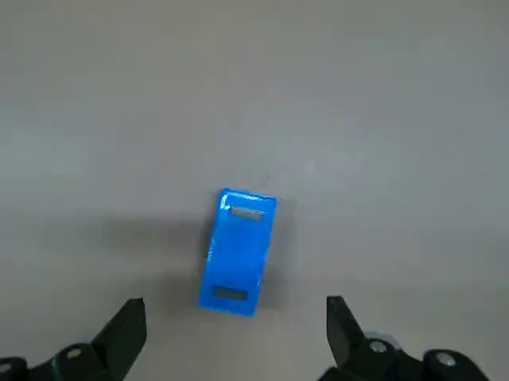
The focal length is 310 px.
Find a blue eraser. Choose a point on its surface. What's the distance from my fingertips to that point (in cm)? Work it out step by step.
Where the fingertips would meet: at (238, 299), depth ≈ 15.6 cm
Blue eraser: at (244, 213), depth ≈ 27.0 cm
Forward = object depth − fingertip depth = 27.0 − 15.6 = 11.4 cm
Right of the fingertips ≈ -0.1 cm
Down from the fingertips ≈ -3.5 cm
Total distance = √(forward² + right² + down²) = √(11.4² + (-0.1)² + (-3.5)²) = 11.9 cm
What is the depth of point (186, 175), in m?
0.304
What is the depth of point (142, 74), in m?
0.304
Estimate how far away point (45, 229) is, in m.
0.301
